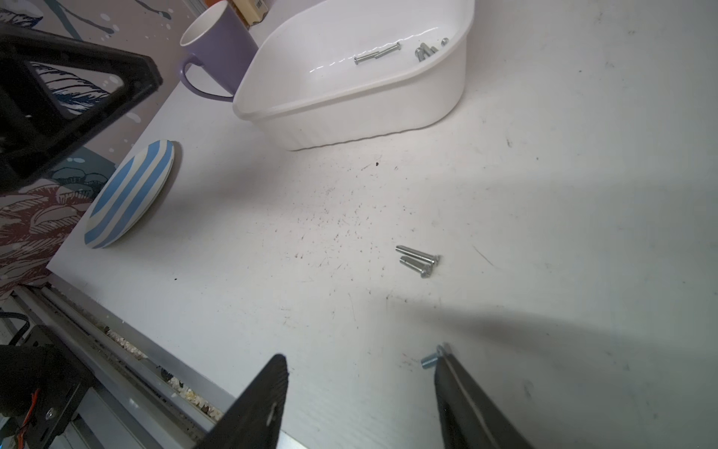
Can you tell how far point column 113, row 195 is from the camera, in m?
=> Around 0.464 meters.
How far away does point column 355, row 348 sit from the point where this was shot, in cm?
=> Approximately 17.6 centimeters.
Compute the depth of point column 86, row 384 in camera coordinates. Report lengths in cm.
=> Somewhere near 26.1 centimeters.
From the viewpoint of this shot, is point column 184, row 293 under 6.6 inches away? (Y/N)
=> N
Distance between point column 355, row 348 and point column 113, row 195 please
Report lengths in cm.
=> Looks like 55.1 centimeters.
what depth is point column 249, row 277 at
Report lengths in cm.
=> 24.5 centimeters, roughly.
